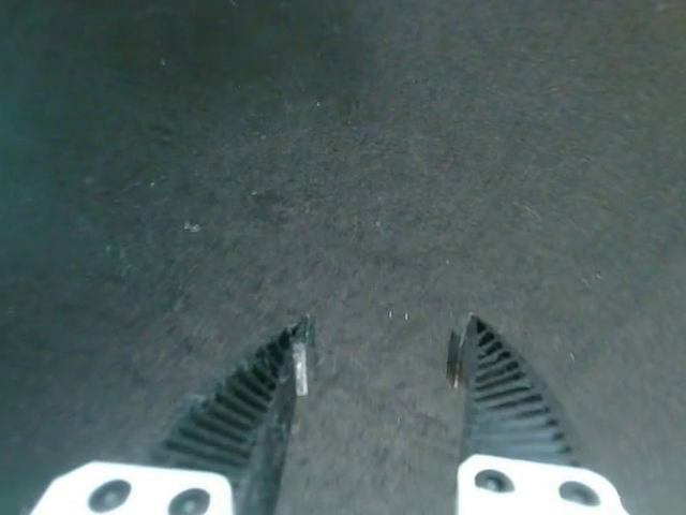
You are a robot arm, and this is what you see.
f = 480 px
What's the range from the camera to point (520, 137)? 22.2 centimeters
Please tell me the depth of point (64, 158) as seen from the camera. 19.6 centimeters
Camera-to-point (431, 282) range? 22.6 centimeters
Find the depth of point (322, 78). 20.5 centimeters
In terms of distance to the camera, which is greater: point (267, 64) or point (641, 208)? Point (641, 208)
